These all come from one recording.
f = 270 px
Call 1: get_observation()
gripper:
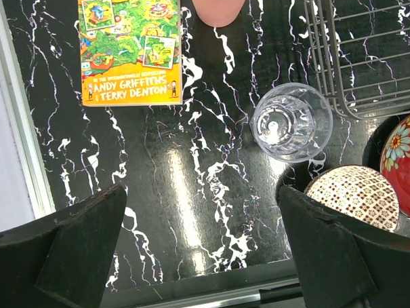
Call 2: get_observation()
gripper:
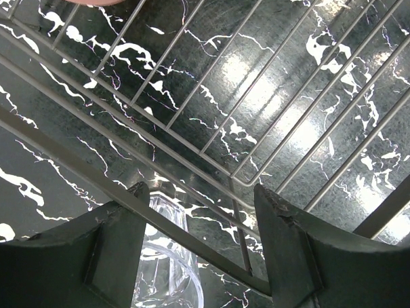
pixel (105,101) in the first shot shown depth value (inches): 14
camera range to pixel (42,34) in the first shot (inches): 14
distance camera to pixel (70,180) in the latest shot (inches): 9
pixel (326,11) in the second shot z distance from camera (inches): 8
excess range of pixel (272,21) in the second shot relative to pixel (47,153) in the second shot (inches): 4
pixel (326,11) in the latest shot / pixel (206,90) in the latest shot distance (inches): 4
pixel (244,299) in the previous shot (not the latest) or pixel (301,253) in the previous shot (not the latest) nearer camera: pixel (301,253) in the previous shot (not the latest)
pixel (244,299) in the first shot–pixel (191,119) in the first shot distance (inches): 11
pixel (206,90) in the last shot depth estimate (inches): 8
